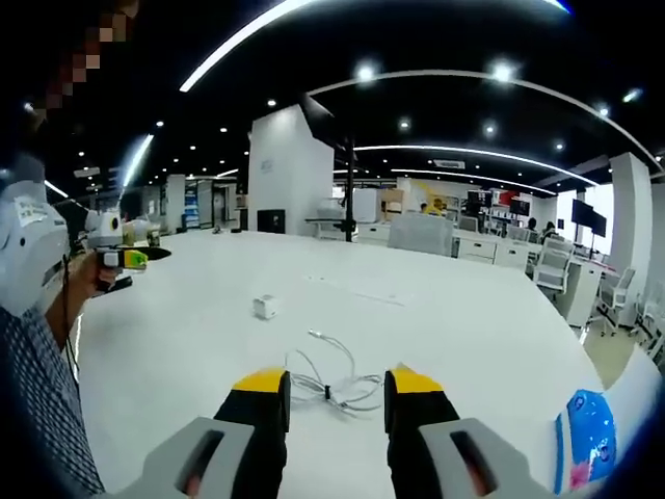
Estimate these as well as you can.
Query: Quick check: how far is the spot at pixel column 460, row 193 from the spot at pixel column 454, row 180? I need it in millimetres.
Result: 452
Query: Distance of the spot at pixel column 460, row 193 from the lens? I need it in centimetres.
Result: 483.5
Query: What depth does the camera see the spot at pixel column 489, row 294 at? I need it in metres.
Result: 0.503
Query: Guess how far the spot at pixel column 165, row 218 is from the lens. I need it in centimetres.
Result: 497.4
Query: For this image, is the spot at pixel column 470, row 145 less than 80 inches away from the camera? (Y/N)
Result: N
